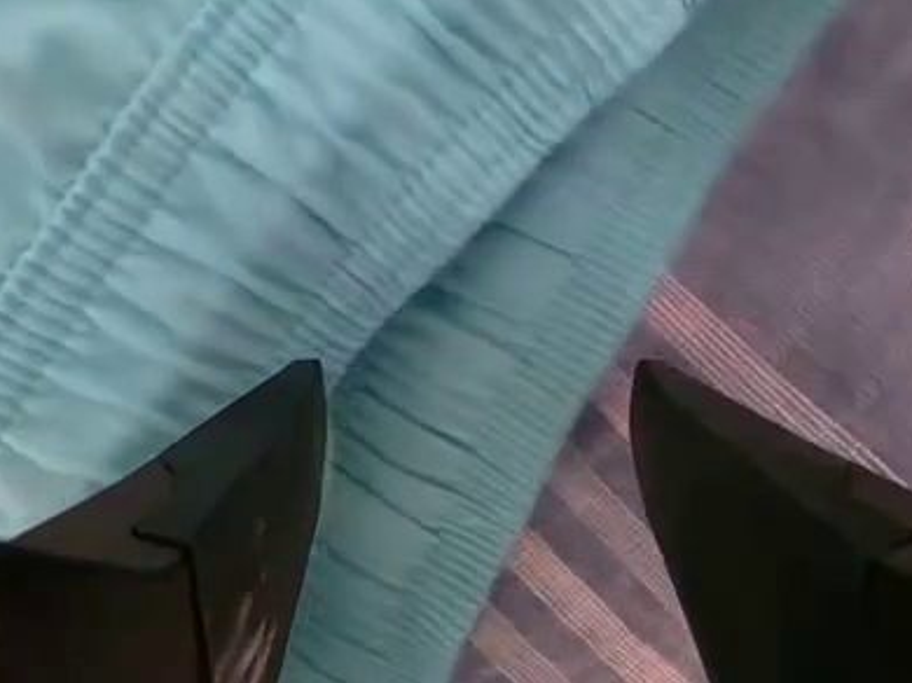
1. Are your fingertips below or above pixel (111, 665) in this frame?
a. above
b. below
a.
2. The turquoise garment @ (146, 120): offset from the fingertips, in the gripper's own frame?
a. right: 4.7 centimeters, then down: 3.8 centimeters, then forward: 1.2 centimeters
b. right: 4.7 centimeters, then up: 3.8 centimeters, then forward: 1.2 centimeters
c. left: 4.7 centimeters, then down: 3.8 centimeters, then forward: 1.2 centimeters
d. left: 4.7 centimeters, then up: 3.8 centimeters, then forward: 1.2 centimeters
d.
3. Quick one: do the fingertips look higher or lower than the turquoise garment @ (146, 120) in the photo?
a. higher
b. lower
b.
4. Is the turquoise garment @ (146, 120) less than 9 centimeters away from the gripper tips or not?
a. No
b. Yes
b.
